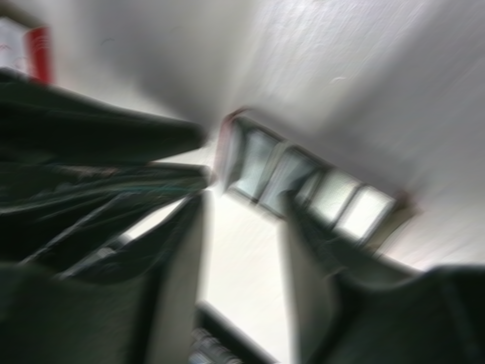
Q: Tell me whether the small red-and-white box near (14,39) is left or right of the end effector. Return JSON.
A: {"result": "left"}
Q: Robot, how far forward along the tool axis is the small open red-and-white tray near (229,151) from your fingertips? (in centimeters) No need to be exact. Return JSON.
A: {"result_cm": 2}
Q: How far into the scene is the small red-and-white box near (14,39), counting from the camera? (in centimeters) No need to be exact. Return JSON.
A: {"result_cm": 19}
